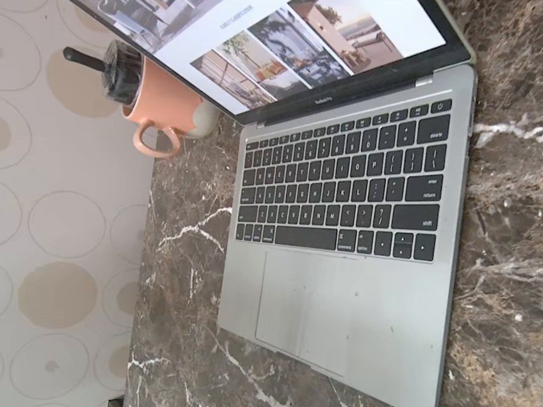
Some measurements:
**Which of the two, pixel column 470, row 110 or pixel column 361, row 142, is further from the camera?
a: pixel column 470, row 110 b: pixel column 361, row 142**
b

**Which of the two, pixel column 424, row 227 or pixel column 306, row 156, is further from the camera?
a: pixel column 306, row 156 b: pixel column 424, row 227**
a

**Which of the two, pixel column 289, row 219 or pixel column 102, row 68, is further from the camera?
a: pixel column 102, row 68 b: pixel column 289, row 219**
a

